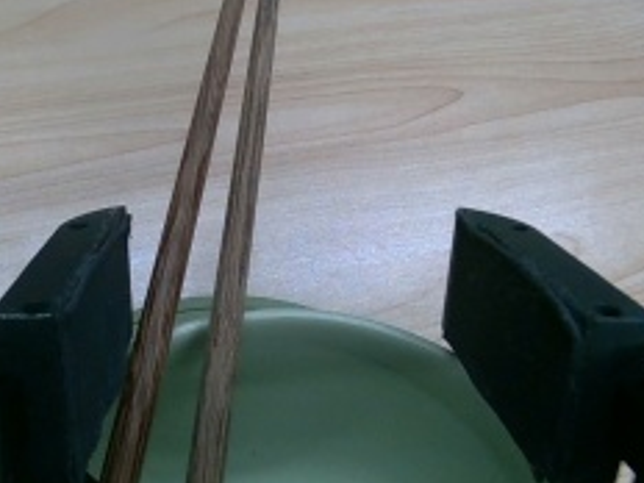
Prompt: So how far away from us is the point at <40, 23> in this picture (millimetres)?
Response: 203 millimetres

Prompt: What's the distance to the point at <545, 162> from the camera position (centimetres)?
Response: 22 centimetres

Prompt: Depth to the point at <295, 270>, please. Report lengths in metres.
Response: 0.19 metres

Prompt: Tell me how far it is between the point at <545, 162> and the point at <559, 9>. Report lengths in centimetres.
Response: 7 centimetres

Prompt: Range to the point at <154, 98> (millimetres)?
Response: 200 millimetres

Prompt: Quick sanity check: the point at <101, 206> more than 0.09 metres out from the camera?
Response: yes

